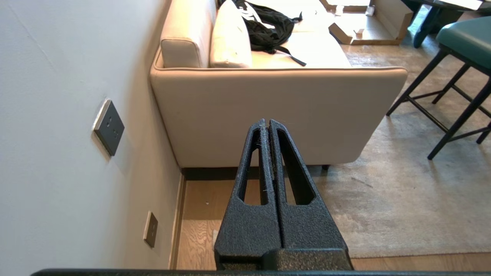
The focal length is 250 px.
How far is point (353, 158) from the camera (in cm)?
116.1
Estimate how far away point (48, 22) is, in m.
0.34
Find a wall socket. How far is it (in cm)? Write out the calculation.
Position in the image: (150, 226)
Edge pixels: (148, 244), (153, 214)
Size in the image = √((153 − 148)² + (244 − 214)²) = 30 px
Real size ≈ 8.7 cm
Depth = focal length × real size ÷ size in the image = 250 × 8.7 ÷ 30 = 72.5 cm
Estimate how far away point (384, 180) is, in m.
1.31
